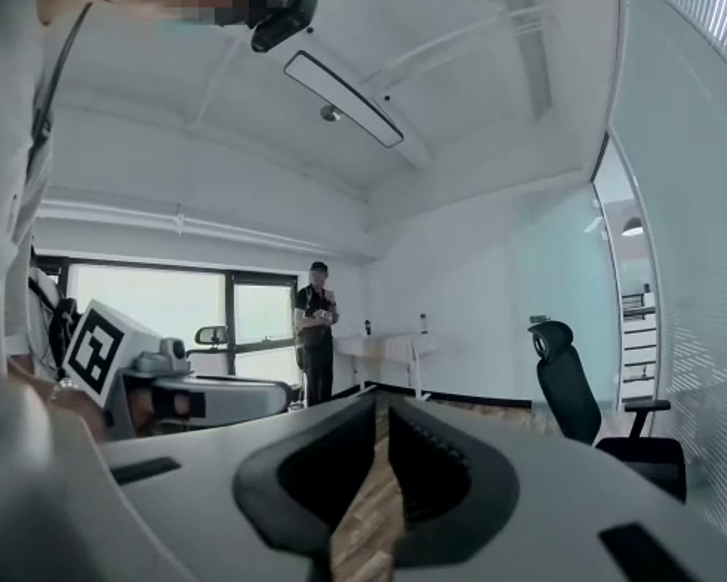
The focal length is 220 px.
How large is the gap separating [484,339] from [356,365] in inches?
72.44

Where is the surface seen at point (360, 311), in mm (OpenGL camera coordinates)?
(-49, -320, -3449)

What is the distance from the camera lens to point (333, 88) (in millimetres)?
1318

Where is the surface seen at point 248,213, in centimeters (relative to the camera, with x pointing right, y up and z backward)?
(-126.7, 83.0, -226.7)

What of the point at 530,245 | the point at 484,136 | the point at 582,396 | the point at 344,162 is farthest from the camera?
the point at 344,162

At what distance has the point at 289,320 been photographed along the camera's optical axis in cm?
297.3

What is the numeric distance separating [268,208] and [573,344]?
3.58 metres

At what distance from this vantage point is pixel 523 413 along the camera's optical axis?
1815 mm

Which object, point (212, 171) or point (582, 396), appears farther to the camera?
point (212, 171)

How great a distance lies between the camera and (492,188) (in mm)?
2235

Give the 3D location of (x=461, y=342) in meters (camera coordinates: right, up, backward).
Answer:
(1.163, -0.627, -2.478)

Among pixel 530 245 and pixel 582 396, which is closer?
pixel 582 396

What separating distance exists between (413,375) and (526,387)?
1.30 metres

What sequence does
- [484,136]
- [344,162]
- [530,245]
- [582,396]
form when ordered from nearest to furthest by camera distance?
[582,396]
[530,245]
[484,136]
[344,162]

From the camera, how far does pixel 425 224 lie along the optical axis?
9.321 ft

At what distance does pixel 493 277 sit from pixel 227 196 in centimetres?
300.8

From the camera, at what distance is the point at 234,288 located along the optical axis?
247.7 centimetres

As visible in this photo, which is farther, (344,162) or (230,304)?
(344,162)

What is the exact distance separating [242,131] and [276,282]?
73.46 inches

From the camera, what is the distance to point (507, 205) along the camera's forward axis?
2110 mm

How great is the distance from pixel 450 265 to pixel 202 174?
2955 millimetres

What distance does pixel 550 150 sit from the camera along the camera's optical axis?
1.75m

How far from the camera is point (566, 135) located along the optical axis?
158.6 cm
